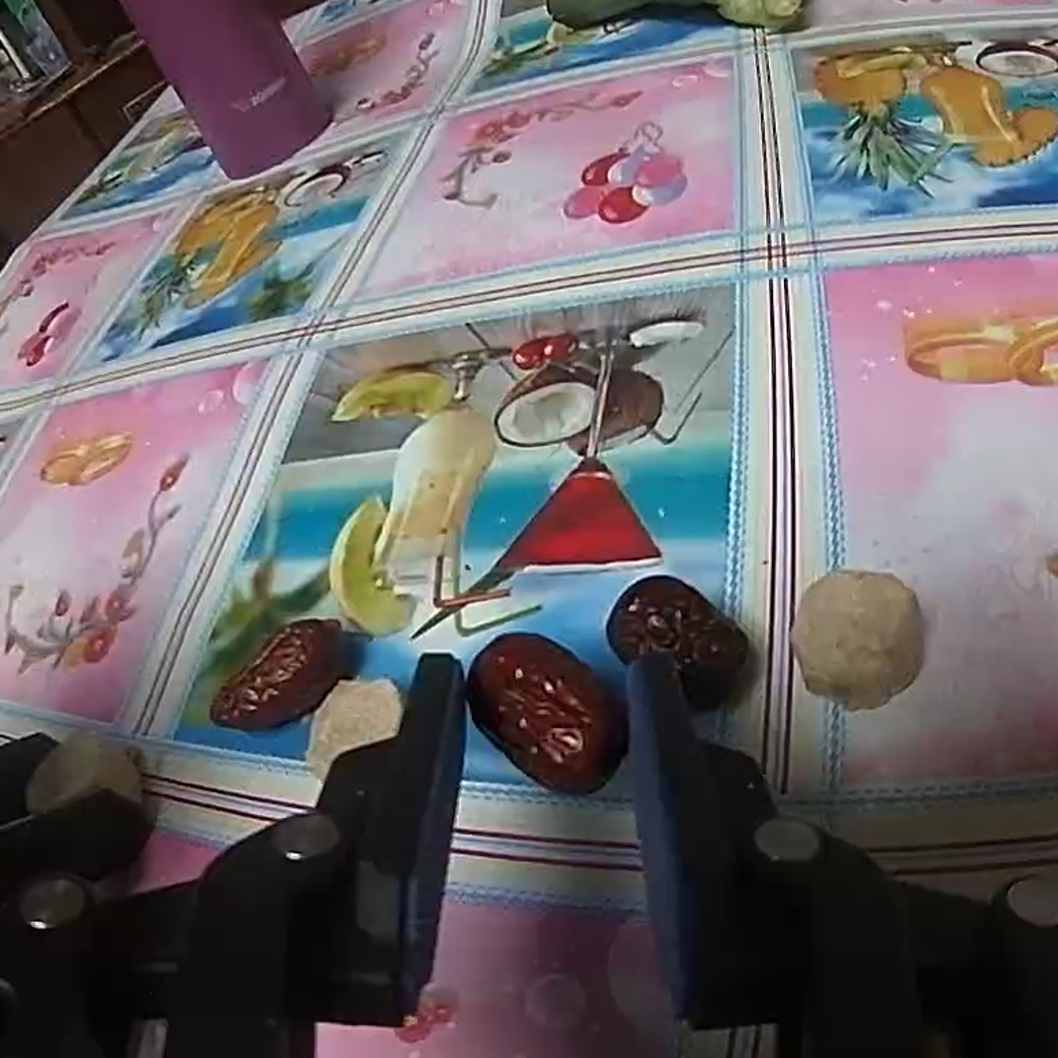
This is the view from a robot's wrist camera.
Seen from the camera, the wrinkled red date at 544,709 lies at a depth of 5in.
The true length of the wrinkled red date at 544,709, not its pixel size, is 1in.
